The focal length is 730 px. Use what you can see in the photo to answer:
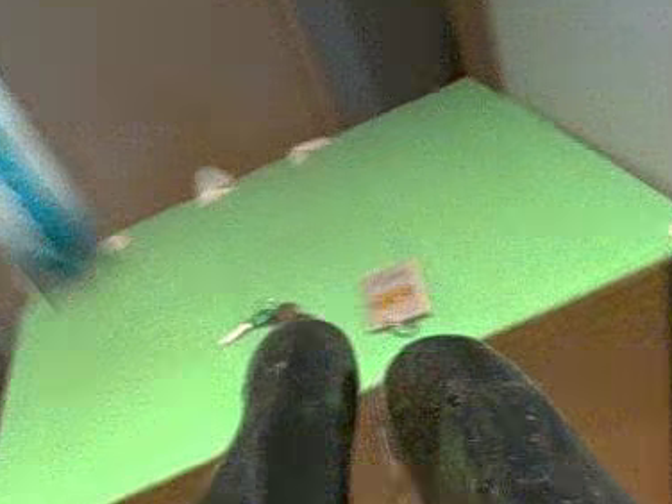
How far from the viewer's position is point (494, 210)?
65.4 cm

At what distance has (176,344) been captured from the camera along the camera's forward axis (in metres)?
0.66

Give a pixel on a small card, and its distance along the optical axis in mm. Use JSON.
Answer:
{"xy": [395, 290], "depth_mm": 598}

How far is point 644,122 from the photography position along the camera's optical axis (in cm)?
58.8

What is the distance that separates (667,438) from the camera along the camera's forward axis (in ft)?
2.23

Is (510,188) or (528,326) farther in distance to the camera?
(510,188)

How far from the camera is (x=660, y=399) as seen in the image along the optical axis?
0.64m

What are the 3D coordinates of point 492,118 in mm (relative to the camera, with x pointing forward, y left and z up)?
(809, -171, 144)

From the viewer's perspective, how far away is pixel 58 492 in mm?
563

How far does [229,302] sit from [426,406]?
0.61 metres

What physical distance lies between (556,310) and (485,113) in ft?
1.15

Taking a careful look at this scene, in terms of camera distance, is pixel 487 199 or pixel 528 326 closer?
pixel 528 326

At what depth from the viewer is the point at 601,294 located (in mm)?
544

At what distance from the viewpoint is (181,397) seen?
60.1 cm

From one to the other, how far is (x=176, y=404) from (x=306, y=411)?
0.55 meters

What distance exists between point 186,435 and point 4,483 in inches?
6.92

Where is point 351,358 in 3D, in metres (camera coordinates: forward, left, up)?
(0.093, -0.002, -0.014)
